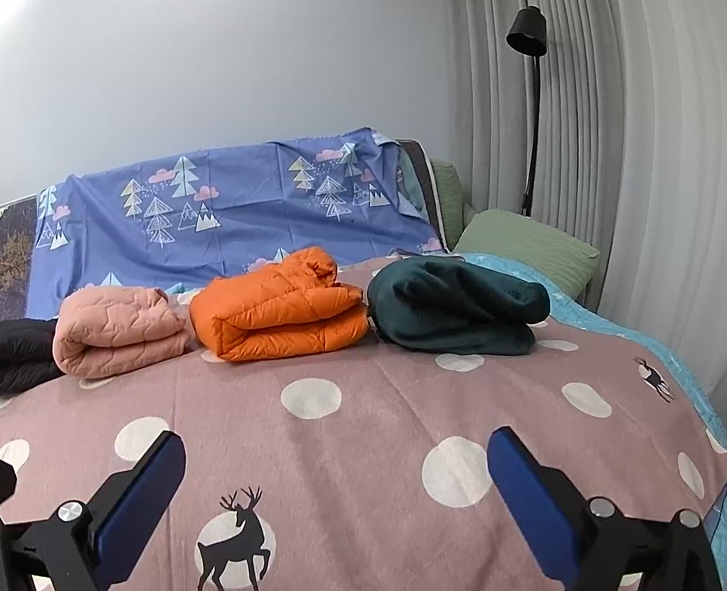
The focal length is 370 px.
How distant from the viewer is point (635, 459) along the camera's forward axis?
0.862 ft

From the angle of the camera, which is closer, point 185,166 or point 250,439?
point 250,439

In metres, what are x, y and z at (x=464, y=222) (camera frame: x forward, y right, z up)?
(1.467, 0.421, 0.309)

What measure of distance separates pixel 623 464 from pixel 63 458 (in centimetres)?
58.7

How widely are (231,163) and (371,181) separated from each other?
0.50m

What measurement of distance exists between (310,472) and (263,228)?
998mm

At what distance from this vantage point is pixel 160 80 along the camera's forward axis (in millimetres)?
1062

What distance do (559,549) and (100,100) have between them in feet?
5.34

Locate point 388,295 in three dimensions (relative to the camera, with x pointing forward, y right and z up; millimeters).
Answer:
(480, 32, 1)

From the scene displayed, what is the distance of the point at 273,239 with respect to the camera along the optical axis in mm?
1173

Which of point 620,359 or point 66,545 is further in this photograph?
point 620,359

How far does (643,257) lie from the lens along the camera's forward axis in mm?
809

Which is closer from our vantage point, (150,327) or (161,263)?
(150,327)

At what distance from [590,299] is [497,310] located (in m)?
0.73

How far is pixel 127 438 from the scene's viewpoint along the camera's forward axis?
322 mm

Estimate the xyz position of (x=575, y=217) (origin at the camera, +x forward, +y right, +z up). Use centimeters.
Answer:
(102.7, 69.0, 26.8)

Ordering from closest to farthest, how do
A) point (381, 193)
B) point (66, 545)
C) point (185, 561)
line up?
point (66, 545) → point (185, 561) → point (381, 193)

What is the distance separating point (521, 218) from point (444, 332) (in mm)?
802

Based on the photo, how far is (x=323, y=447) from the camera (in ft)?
1.04

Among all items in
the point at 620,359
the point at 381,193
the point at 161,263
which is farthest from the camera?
the point at 381,193

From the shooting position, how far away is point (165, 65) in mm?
1050

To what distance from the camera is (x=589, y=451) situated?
0.28 metres

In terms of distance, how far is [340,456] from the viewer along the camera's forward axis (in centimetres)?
30.8
